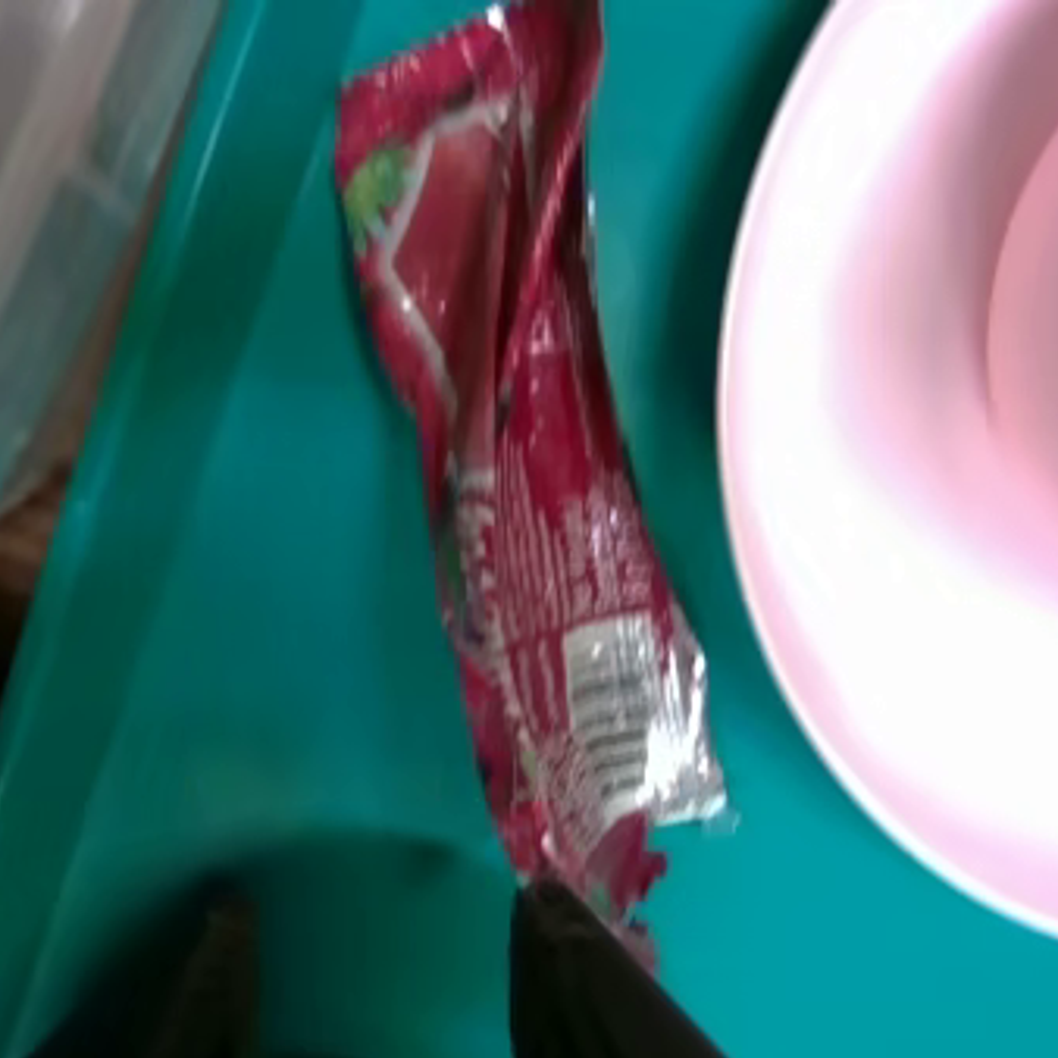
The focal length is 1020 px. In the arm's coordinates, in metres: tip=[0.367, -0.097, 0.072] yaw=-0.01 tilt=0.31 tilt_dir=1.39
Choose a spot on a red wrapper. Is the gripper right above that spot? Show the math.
Red wrapper: pixel (464, 114)
Where the gripper would land: (359, 699)
Offset right in the picture: about 0.015 m
Offset up in the picture: about 0.092 m
Picture right, in the arm's axes = (cos(yaw), sin(yaw)) = (cos(-0.01), sin(-0.01)) = (1.000, -0.010)
Picture up, in the arm's axes = (-sin(yaw), cos(yaw)) = (0.010, 1.000)
Move = offset right * picture right + offset up * picture up = 0.015 * (1.000, -0.010) + 0.092 * (0.010, 1.000) = (0.016, 0.092) m
New position = tip + move = (0.367, -0.097) + (0.016, 0.092) = (0.383, -0.005) m
Distance to move = sqrt(0.016^2 + 0.092^2) = 0.093 m
Lined up (within 0.02 m)? 0.093 >= 0.02, so no
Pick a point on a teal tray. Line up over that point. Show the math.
Teal tray: pixel (230, 740)
Where the gripper would land: (359, 699)
Offset right in the picture: about -0.021 m
Offset up in the picture: about -0.007 m
Picture right, in the arm's axes = (cos(yaw), sin(yaw)) = (cos(-0.01), sin(-0.01)) = (1.000, -0.010)
Picture up, in the arm's axes = (-sin(yaw), cos(yaw)) = (0.010, 1.000)
Move = offset right * picture right + offset up * picture up = -0.021 * (1.000, -0.010) + (-0.007) * (0.010, 1.000) = (-0.021, -0.007) m
New position = tip + move = (0.367, -0.097) + (-0.021, -0.007) = (0.346, -0.104) m
Distance to move = sqrt((-0.021)^2 + (-0.007)^2) = 0.022 m
Lined up before moving (within 0.02 m)? 0.022 >= 0.02, so no
